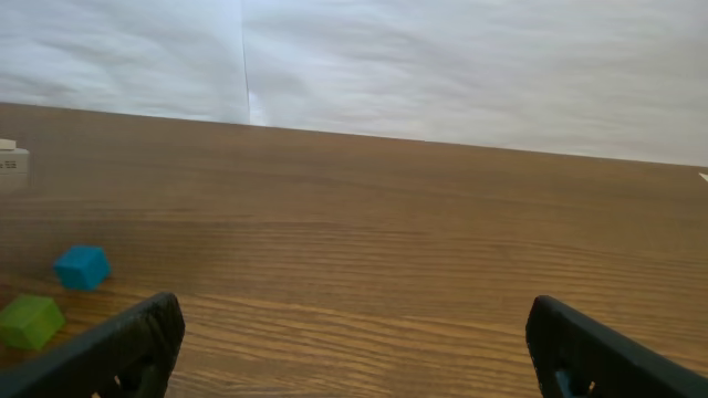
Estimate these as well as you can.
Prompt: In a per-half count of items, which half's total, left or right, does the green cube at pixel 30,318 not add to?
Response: right

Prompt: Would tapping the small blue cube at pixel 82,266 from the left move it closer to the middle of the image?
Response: yes

